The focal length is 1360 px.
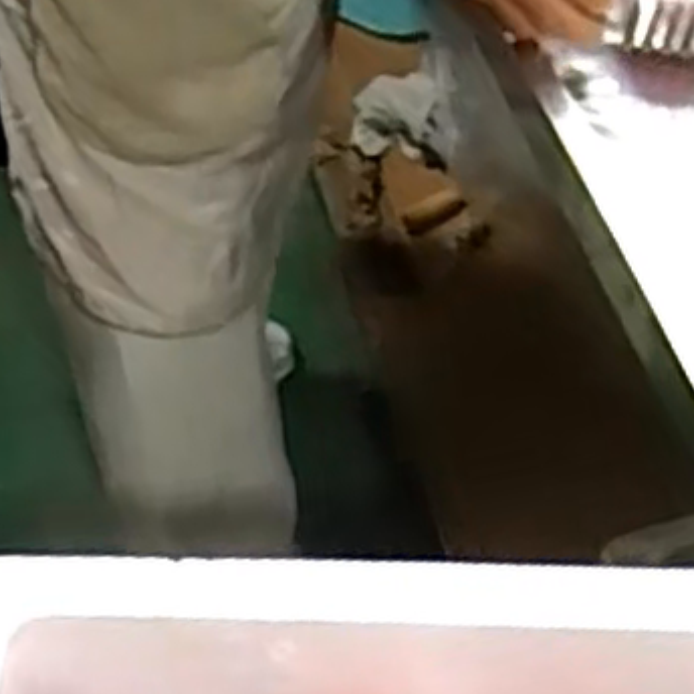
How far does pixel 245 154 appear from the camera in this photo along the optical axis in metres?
1.031

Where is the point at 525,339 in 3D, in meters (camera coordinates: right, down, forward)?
(0.176, -0.008, 1.353)

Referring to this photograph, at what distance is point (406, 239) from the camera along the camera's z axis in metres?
1.494

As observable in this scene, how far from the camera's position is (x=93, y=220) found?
1040mm

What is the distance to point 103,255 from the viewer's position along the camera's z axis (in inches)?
42.01

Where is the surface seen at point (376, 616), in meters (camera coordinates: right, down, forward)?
(0.012, 0.105, 0.555)

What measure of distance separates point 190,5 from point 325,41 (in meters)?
0.175

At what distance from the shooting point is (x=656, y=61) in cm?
84.2

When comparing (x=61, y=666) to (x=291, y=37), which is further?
(x=291, y=37)

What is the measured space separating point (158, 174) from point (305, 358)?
0.704 meters

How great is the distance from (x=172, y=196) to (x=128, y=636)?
1.677 feet

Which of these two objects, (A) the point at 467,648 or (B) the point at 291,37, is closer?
(A) the point at 467,648

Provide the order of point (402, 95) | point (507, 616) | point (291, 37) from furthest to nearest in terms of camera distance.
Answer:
point (402, 95) > point (291, 37) > point (507, 616)

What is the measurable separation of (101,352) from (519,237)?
516mm

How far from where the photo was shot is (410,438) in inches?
53.67

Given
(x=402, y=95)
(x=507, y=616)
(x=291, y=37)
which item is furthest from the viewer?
(x=402, y=95)

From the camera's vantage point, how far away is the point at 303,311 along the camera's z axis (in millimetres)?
1684

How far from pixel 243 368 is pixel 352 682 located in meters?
0.599

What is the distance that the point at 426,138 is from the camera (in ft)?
4.991

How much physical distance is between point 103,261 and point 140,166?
11.2cm

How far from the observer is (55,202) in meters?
1.046

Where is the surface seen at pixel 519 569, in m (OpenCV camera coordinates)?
(0.071, 0.091, 0.578)

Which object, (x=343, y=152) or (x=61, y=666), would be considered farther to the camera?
(x=343, y=152)
